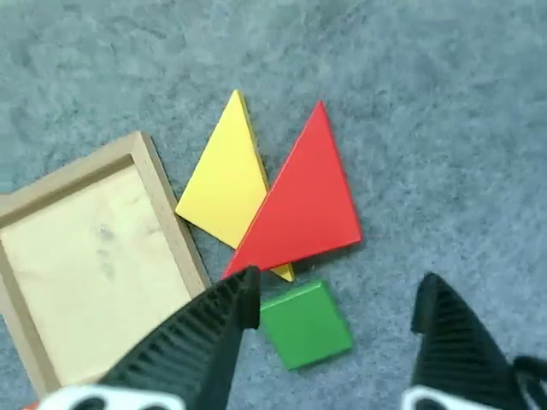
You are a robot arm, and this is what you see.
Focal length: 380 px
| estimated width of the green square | 34 mm. |
